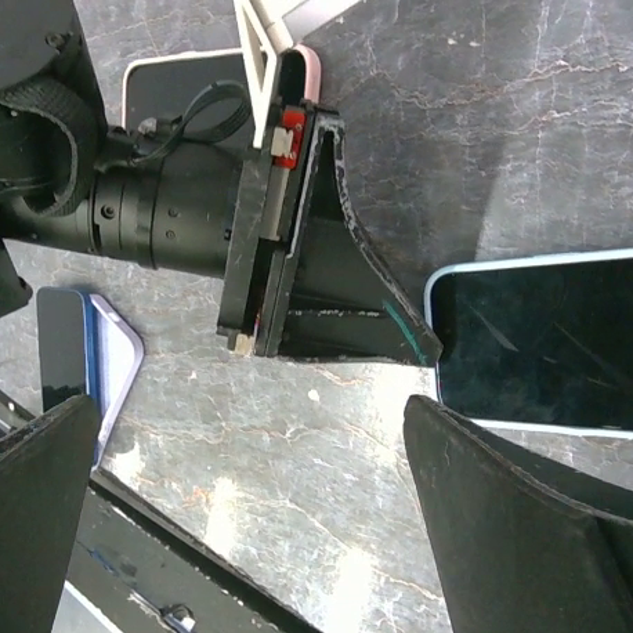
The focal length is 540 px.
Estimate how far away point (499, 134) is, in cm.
23.8
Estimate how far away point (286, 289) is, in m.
0.213
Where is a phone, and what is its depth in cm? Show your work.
Position in the image: (581, 344)
Endpoints: (563, 254), (563, 431)
Span in the image = 431 - 254 = 177 px
Actual span ~ 7.5 cm
Distance = focal length * actual span / span in the image = 540 * 7.5 / 177 = 22.9 cm
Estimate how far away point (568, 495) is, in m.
0.079
